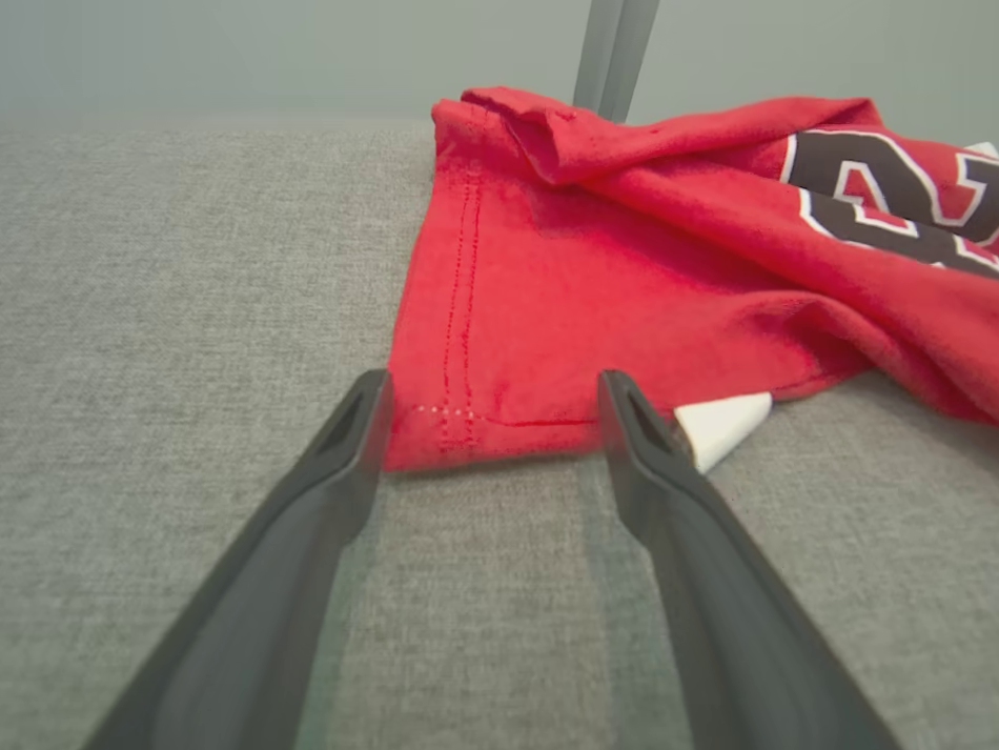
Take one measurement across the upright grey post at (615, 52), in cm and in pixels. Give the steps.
Actual size: about 6.2 cm
Edge pixels: (582, 44), (641, 60)
Size in the image = sqrt((641 - 582)^2 + (60 - 44)^2) = 61 px
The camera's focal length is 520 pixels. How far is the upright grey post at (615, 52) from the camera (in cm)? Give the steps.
Depth = focal length * actual size / size in the image = 520 * 6.2 / 61 = 52.9 cm
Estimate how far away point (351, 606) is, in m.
0.087
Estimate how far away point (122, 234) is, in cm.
15.1
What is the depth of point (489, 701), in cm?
8.0
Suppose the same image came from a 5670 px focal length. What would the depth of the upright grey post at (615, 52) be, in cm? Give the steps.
Depth = focal length * actual size / size in the image = 5670 * 6.2 / 61 = 576.3 cm
